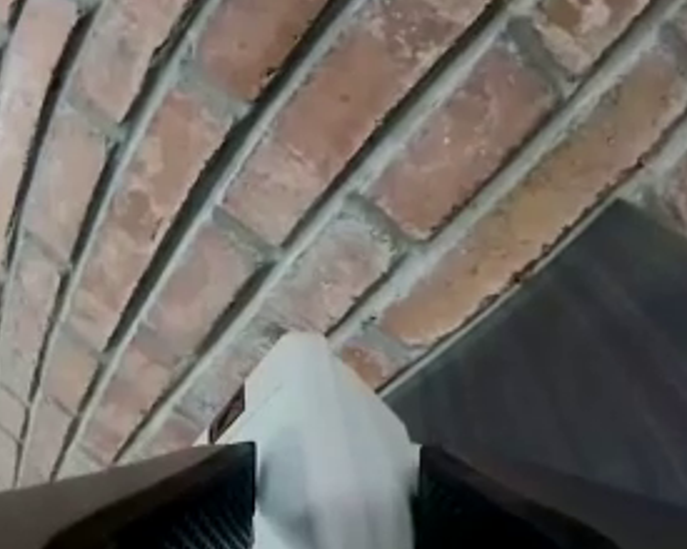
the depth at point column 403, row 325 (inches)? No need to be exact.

Around 10 inches.

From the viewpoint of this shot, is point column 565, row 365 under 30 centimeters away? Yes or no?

Yes

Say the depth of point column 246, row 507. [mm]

I'd estimate 93 millimeters.

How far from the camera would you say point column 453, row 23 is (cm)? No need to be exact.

About 17 centimeters.

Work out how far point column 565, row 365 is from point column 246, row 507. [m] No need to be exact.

About 0.15 meters, straight-line.

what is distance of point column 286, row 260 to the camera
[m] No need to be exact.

0.24 meters or so.

